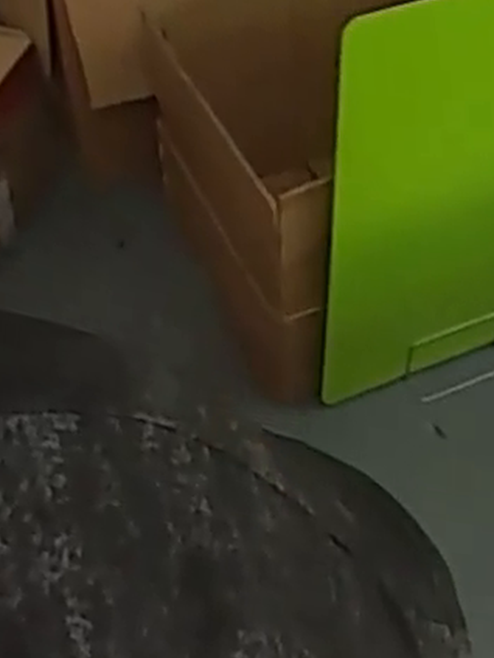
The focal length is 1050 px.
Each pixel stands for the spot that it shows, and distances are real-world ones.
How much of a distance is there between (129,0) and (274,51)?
0.22m

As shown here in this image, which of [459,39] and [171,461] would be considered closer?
[171,461]

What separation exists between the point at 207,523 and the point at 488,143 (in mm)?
1047

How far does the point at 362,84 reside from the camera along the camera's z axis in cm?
115.6

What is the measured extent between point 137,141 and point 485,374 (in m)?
0.60

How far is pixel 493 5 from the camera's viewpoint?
1002mm

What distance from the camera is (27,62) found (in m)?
1.56

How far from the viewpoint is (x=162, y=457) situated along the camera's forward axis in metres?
0.19

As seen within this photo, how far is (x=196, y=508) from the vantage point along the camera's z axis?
190mm

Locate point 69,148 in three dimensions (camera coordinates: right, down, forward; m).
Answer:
(-0.265, -0.271, 1.581)

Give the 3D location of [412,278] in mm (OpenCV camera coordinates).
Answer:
(219, -67, 1375)

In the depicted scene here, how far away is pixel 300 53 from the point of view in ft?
4.84

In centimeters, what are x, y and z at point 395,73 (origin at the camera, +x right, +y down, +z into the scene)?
(16.0, -27.5, 111.8)

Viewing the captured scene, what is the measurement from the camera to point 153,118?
4.866 feet

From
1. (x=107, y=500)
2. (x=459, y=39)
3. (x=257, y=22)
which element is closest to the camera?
(x=107, y=500)

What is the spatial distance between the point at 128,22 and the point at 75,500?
4.305ft

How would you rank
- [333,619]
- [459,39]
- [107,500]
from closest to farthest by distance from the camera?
[107,500], [333,619], [459,39]

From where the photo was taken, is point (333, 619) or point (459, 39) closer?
point (333, 619)

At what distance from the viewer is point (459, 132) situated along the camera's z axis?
3.829 ft

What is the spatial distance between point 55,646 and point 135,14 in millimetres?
1312

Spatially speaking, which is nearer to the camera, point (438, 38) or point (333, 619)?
point (333, 619)

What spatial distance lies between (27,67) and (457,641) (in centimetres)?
145.1

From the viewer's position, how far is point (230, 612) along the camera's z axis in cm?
18.4
